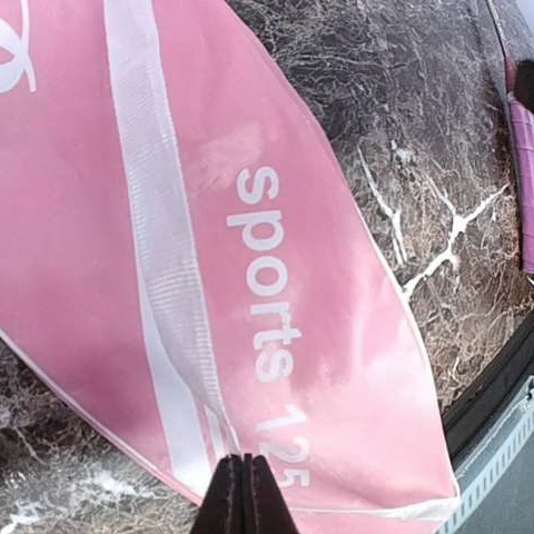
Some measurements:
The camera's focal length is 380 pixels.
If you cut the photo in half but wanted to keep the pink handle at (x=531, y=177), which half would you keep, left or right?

Right.

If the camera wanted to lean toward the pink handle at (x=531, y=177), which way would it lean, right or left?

Right.

